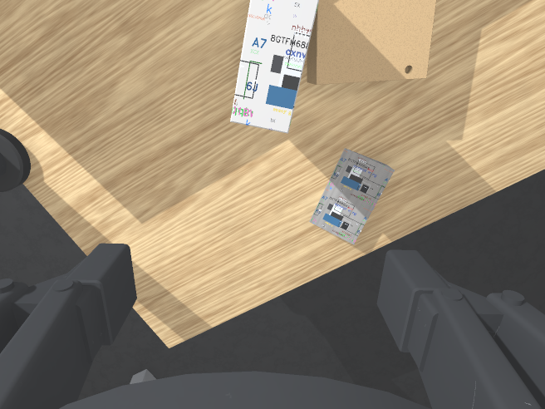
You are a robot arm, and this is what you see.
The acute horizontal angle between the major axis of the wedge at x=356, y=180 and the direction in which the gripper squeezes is 70°.
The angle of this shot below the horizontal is 69°.
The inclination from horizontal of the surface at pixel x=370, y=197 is 24°.
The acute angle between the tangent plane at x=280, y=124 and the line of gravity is 90°.
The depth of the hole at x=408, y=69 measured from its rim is 0.5 in.
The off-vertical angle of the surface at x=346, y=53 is 90°.
